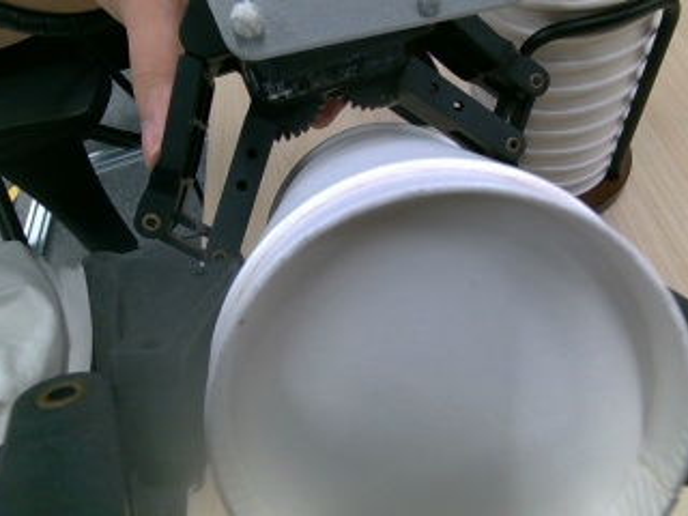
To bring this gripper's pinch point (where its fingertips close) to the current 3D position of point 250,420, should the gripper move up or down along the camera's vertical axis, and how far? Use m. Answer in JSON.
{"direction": "down", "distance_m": 0.019}

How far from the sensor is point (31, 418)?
0.059m

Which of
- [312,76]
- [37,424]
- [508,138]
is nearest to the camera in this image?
[37,424]

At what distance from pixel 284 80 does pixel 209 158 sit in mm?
275

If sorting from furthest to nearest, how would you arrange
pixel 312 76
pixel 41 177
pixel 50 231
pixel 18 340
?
1. pixel 50 231
2. pixel 41 177
3. pixel 18 340
4. pixel 312 76

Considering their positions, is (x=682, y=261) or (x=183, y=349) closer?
(x=183, y=349)

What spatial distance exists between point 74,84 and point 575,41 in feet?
1.426

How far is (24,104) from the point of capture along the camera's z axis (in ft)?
1.445

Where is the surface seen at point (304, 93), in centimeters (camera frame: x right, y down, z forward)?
(-1.1, -4.8, 13.6)

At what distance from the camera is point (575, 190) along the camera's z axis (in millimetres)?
263

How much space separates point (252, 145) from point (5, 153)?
425mm

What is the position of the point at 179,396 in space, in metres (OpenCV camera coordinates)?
(-0.023, 0.020, 0.067)

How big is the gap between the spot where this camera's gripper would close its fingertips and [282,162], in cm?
27.2

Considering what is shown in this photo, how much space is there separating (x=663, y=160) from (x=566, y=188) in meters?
0.081

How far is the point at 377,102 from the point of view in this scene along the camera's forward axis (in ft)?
0.489

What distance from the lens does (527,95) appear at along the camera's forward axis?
0.156 meters

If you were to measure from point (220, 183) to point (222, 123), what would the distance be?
7.0cm

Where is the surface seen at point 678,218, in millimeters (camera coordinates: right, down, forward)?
(196, -23, 262)

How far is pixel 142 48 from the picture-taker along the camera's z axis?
145 mm

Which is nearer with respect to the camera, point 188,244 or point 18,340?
point 188,244

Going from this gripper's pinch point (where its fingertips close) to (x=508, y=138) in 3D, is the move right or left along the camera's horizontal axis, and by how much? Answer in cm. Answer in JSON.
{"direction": "right", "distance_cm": 4.1}

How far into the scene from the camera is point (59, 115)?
422mm

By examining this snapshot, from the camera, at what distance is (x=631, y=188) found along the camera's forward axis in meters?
0.279

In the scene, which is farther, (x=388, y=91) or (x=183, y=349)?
(x=388, y=91)

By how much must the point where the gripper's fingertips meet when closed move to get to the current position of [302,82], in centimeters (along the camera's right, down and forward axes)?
(-2.7, -5.7, 2.3)

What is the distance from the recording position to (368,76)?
139mm

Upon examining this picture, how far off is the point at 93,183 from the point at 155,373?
1.781 ft
